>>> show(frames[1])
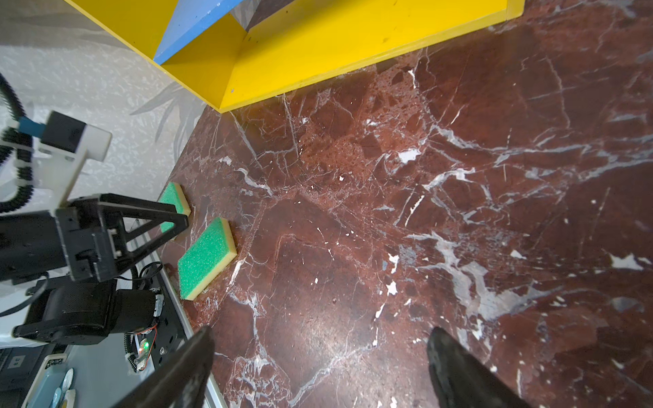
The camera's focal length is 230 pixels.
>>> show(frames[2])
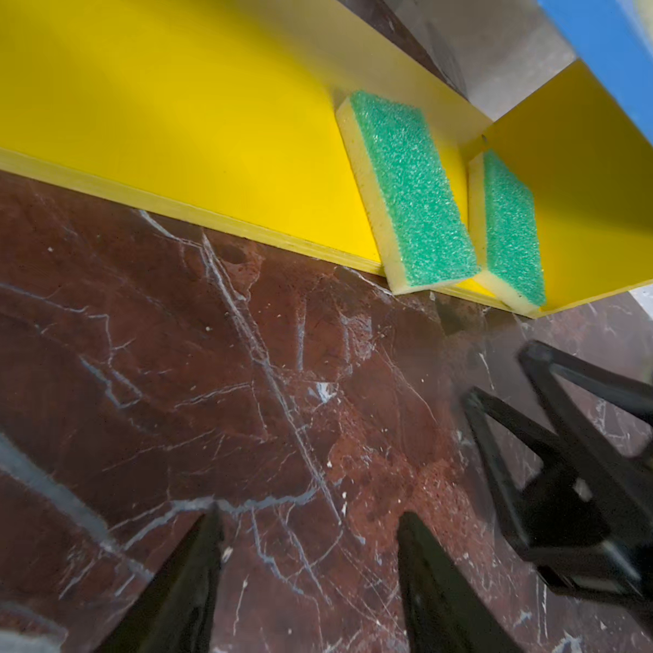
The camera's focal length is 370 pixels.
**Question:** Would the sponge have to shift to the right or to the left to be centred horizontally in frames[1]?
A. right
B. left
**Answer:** A

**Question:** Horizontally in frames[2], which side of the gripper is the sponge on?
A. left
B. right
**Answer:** B

